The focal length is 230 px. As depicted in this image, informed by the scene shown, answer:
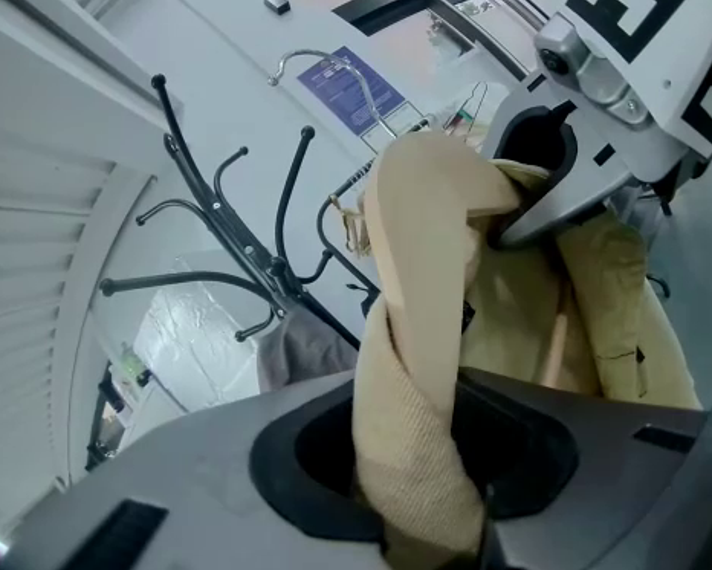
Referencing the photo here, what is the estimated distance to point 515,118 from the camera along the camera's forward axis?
0.325ft

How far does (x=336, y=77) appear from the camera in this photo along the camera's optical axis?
844mm

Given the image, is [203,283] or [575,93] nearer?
[575,93]

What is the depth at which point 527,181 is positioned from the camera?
10.6 cm

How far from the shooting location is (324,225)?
3.143 feet

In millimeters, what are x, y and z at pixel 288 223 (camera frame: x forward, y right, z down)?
(967, -295, -254)

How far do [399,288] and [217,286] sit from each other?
0.68 metres

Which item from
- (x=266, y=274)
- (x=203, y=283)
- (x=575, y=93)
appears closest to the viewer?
(x=575, y=93)

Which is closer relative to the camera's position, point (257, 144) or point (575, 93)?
point (575, 93)

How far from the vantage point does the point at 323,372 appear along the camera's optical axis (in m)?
0.31

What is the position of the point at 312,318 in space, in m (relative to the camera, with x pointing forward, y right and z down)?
(0.338, -0.063, 0.048)

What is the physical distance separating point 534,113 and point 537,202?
57 mm

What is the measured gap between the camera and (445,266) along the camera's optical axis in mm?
90

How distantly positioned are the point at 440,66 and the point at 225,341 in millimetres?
1819

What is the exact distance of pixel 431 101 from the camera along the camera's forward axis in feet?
2.71

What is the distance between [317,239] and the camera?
96.3 cm

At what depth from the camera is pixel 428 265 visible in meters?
0.09

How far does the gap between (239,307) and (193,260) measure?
0.598ft

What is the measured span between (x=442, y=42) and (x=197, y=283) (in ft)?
6.53

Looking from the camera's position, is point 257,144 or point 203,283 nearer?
point 203,283

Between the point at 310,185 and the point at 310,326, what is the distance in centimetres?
79.0

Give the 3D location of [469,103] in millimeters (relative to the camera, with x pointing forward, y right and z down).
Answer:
(592, 376, -639)

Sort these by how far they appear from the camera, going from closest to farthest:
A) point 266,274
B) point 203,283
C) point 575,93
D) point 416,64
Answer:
point 575,93, point 266,274, point 203,283, point 416,64
